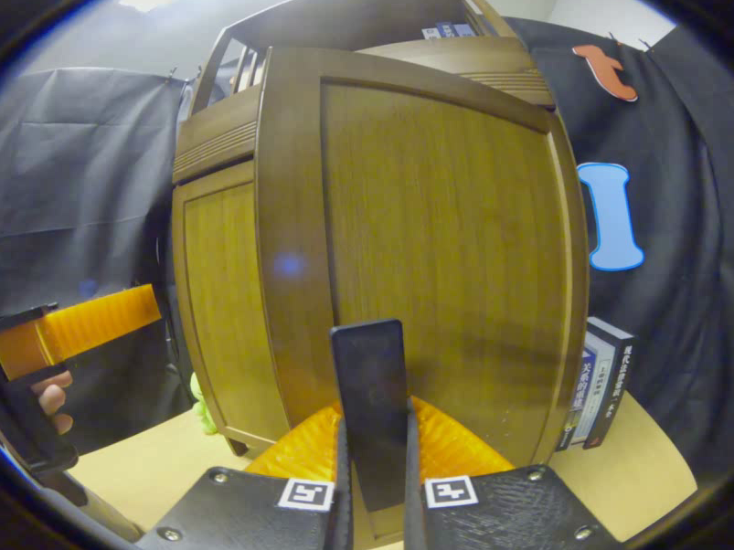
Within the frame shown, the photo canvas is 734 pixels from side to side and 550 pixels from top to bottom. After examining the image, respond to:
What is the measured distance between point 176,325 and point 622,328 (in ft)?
4.068

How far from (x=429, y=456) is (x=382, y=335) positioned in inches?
2.33

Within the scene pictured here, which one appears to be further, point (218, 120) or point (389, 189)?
point (218, 120)

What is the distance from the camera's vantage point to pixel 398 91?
0.157m

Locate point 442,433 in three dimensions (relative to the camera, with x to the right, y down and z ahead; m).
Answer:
(0.030, 0.073, 0.100)

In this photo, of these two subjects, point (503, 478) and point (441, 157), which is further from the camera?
point (441, 157)

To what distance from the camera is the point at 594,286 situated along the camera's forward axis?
0.579 metres

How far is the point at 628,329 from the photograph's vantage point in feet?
1.753

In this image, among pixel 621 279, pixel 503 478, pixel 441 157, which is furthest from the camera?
pixel 621 279

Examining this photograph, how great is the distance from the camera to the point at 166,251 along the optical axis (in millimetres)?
725

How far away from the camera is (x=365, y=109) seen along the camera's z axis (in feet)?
0.501

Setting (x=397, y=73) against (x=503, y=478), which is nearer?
(x=503, y=478)

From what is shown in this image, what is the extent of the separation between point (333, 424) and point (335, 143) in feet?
0.533

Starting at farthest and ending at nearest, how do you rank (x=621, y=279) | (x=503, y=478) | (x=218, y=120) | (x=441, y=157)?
(x=621, y=279) > (x=218, y=120) > (x=441, y=157) > (x=503, y=478)

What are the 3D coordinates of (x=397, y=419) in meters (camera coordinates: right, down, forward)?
(0.013, 0.075, 0.118)

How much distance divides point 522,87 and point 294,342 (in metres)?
0.341

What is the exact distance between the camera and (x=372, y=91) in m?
0.154

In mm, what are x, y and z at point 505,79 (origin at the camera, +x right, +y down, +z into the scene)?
(146, -242, 222)

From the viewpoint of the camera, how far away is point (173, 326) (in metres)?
0.708

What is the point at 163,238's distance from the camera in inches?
28.53

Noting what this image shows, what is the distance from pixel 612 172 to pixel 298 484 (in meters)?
0.881

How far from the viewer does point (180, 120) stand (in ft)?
2.516

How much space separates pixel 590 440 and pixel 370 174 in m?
0.655
